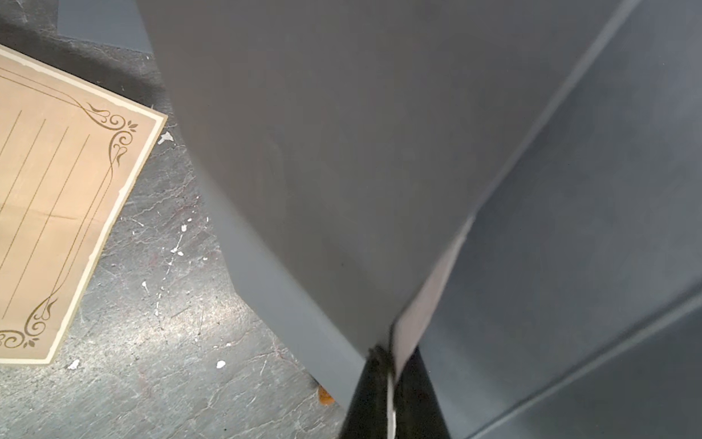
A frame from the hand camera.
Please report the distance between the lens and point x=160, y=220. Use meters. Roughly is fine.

0.33 meters

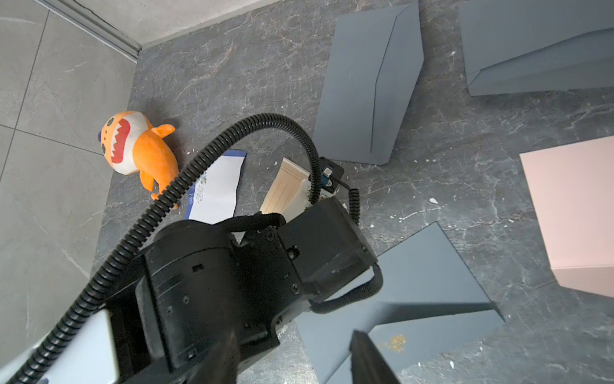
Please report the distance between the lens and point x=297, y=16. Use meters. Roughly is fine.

0.49 meters

